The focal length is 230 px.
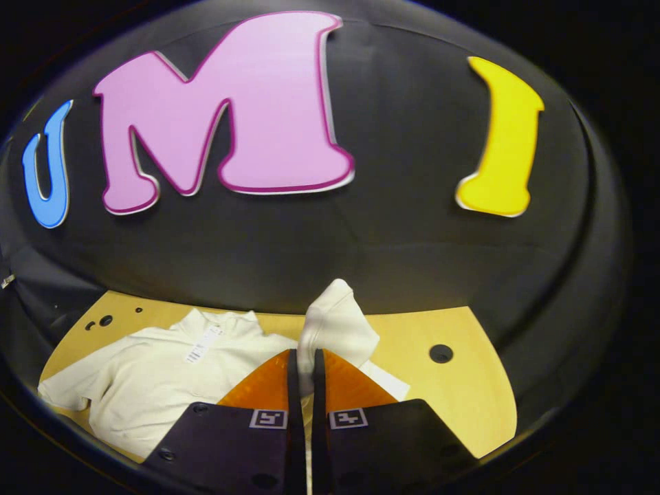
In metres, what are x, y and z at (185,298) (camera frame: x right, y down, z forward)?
(-0.325, 0.133, 0.414)

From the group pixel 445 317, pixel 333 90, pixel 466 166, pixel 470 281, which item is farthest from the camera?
pixel 445 317

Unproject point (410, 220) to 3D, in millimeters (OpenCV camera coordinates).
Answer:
(111, -42, 288)

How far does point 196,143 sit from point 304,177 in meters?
0.13

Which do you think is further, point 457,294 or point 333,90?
point 457,294

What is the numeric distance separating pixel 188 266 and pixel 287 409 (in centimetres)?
35.1

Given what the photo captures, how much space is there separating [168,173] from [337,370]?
287 millimetres

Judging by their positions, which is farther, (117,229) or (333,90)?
(117,229)

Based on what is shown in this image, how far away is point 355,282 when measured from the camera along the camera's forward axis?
37.1 cm

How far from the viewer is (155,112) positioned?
14.5 centimetres

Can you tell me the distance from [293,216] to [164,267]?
282 mm

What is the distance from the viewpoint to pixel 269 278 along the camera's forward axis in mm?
356

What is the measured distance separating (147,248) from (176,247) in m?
0.07

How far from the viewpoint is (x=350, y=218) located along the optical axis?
0.28 m

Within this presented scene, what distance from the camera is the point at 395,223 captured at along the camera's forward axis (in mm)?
289

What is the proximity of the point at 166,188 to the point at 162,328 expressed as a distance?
365 millimetres

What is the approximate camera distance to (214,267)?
330 millimetres

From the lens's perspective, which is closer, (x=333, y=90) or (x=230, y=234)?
(x=333, y=90)

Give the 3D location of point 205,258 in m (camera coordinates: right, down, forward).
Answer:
(-0.199, 0.019, 0.313)

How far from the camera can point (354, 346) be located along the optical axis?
17.0 cm

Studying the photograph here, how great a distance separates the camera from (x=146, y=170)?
191mm

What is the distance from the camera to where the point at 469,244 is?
326 mm

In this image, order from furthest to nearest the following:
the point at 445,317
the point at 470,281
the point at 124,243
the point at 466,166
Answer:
the point at 445,317 > the point at 470,281 > the point at 124,243 > the point at 466,166
